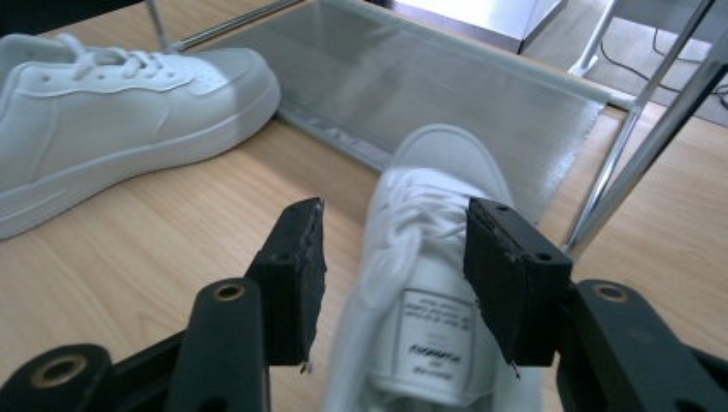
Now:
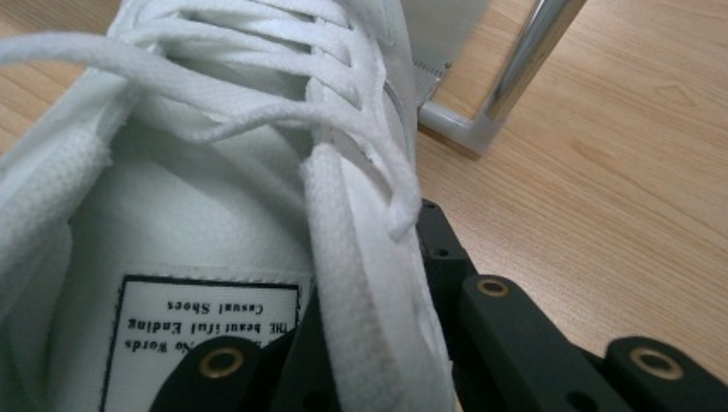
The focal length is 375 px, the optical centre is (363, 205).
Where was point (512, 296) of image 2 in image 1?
on the gripper
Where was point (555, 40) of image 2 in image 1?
[607, 218]
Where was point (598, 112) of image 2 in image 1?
[640, 262]
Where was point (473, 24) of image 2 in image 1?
[549, 200]
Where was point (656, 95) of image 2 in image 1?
[682, 256]
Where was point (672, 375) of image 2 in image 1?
on the gripper
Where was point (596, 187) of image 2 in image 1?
hidden
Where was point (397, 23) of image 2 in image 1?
[511, 198]
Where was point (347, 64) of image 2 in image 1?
hidden
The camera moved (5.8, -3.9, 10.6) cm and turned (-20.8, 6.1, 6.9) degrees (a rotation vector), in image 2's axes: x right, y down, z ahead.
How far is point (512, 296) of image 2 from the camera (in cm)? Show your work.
In image 1: it moves with the camera, so can't triangulate
Estimated depth ≈ 7.2 cm
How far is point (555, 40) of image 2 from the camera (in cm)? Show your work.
In image 1: (607, 218)
Lens distortion: small
Without the rotation = (607, 218) rotated by (20.8, -6.1, -6.9) degrees = (559, 53)
Shift in y = 53 - 40 = 13 px
Pixels from centre = 53 - 205 = -152 px
Depth = (focal length * move down - pixels from centre * move ahead) / shift = (375 * (-3.9) - (-152) * 10.6) / 13 = (-1462.5 - (-1611.2)) / 13 = 148.7 / 13 = 11.4 cm
